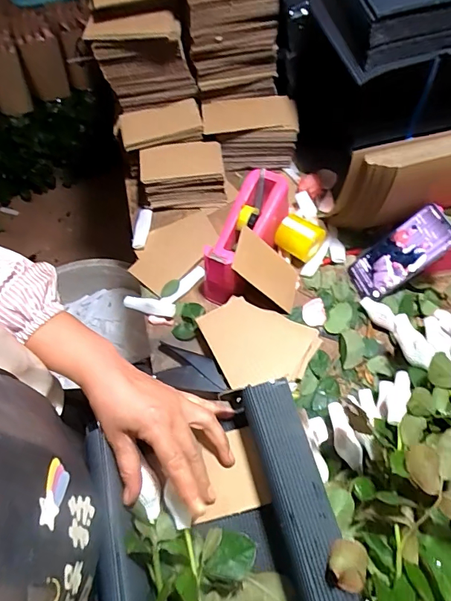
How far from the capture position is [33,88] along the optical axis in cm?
176.3

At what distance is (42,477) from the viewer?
0.992ft

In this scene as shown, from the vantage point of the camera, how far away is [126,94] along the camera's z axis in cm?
75.8

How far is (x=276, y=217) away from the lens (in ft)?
2.39

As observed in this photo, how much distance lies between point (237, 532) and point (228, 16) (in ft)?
2.42

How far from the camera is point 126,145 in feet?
2.46

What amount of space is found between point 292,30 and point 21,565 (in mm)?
738

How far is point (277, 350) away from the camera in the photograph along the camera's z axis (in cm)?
61.4

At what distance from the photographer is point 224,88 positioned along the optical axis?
77.7 cm

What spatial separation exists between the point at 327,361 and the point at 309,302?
10.0 cm

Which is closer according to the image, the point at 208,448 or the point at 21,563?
the point at 21,563

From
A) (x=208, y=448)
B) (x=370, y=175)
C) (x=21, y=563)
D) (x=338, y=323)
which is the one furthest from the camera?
(x=338, y=323)

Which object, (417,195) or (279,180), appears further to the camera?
(279,180)

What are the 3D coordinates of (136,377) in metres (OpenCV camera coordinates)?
(-0.093, 0.080, 0.445)

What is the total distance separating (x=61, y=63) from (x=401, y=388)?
6.018 ft

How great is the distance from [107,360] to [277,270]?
0.32 metres

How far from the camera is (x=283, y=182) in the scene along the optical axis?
26.26 inches

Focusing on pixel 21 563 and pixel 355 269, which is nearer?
pixel 21 563

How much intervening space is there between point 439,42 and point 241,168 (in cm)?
39.2

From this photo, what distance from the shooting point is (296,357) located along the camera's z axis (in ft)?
1.98

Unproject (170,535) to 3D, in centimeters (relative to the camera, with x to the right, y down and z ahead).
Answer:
(-5.4, 23.1, 41.7)

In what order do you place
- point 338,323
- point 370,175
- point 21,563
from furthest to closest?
point 338,323 > point 370,175 > point 21,563

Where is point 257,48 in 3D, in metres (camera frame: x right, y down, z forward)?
(0.056, -0.435, 0.738)
